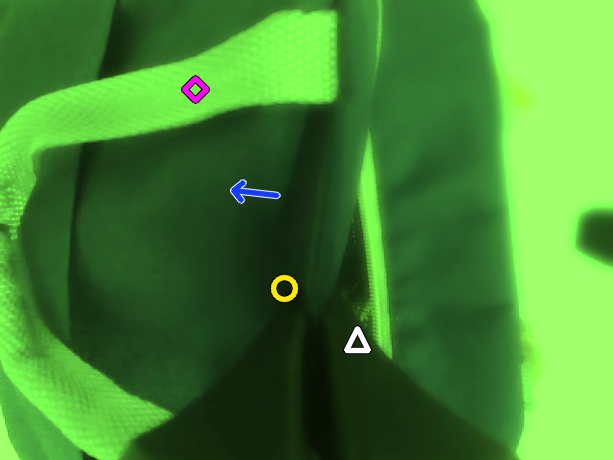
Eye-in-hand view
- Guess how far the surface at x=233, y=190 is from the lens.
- roughly 117 millimetres
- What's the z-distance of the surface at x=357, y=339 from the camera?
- roughly 92 millimetres
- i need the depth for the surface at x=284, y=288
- roughly 117 millimetres
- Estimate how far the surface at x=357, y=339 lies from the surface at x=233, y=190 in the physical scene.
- roughly 48 millimetres
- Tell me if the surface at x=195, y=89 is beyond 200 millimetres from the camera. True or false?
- false
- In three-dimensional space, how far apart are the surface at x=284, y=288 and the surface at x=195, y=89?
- roughly 52 millimetres
